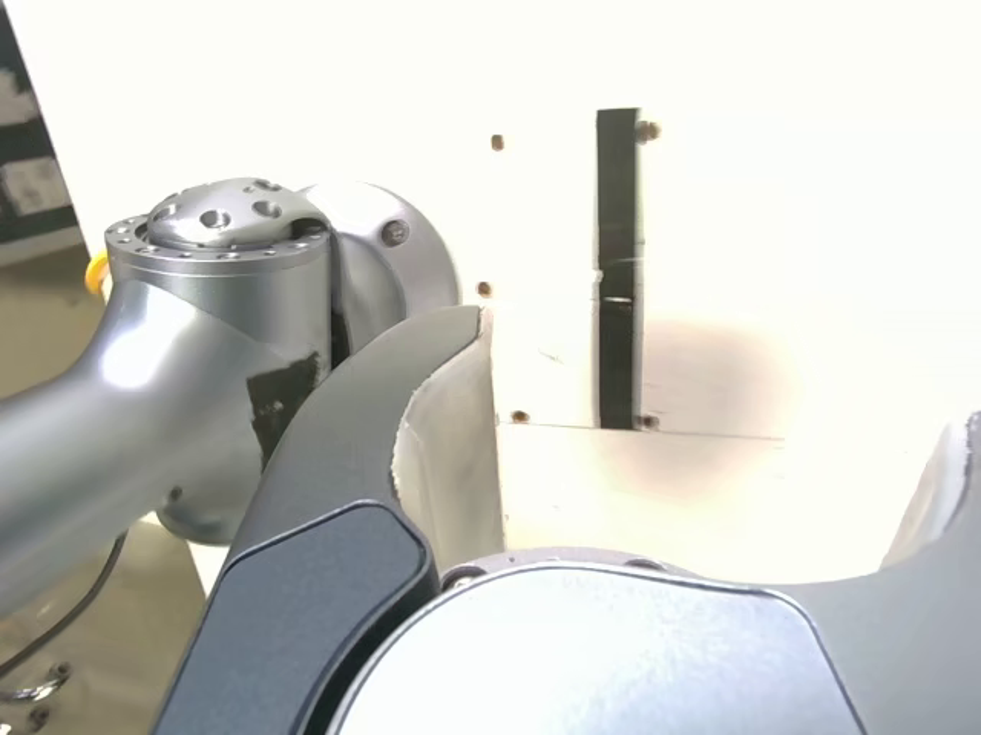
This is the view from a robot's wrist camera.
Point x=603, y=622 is 22.7 centimeters above the tabletop.
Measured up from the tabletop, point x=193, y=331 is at 12.3 centimeters.
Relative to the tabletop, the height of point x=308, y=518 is 21.6 centimeters.
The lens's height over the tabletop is 26.8 centimeters.
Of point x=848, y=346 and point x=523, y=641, point x=848, y=346 is lower.
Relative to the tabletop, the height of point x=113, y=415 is 14.7 centimeters.
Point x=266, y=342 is 11.1 centimeters above the tabletop.
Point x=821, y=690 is 23.0 centimeters above the tabletop.
